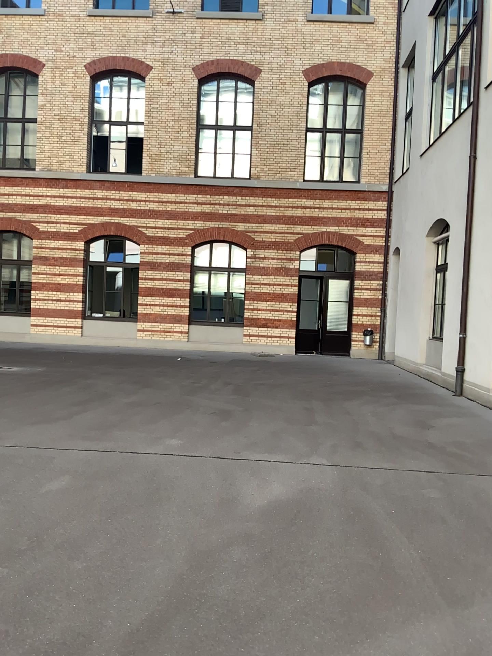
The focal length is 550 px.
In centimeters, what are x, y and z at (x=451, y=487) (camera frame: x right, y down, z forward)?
(161, 127, 432)

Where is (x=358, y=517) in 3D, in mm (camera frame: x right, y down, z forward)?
(738, 1266, 3611)

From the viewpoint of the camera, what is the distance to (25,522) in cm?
330

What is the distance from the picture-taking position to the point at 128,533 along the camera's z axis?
3.22m

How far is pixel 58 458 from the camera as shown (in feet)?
14.7

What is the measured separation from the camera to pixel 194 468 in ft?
14.5

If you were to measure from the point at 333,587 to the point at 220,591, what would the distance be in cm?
57

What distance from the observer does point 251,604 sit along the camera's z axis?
2551 millimetres

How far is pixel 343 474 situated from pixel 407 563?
4.94ft

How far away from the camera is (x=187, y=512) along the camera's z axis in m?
3.56

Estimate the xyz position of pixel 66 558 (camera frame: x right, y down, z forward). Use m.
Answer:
(-0.96, 1.23, 2.89)

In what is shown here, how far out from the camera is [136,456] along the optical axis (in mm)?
4648

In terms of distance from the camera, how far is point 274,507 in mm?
3715

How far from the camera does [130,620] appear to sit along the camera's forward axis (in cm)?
239
